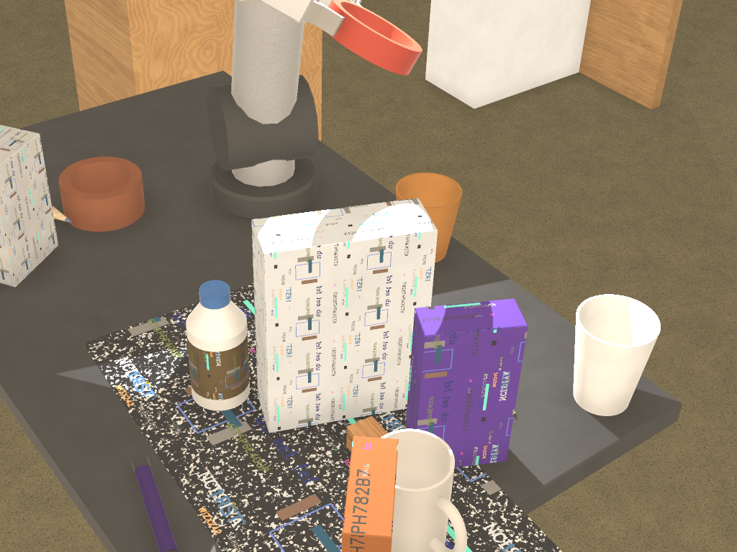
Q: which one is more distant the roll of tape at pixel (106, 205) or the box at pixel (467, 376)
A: The roll of tape.
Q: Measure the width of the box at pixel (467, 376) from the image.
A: 10.0 cm.
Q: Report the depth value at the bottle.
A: 105.6 cm.
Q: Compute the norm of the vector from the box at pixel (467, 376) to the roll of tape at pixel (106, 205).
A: 57.0 cm.
